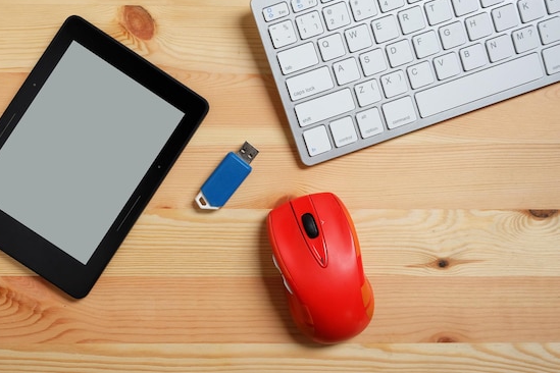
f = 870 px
**Question:** Compute the norm of the vector from the red computer mouse at x=321, y=267 to the shift key at x=324, y=107. Answer in centimetres. Format: JSON
**Answer:** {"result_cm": 10.9}

**Question:** How far off is the shift key at x=324, y=107 from whoever took this picture? Answer in centimetres. Format: JSON
**Answer:** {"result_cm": 59.3}

**Question:** Find the distance between the tablet and the camera. Answer in centimetres. Format: JSON
**Answer:** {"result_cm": 59.8}

**Question:** Give me the range from the camera to the red computer mouse. Answer in centimetres. Format: JSON
**Answer:** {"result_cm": 56.9}

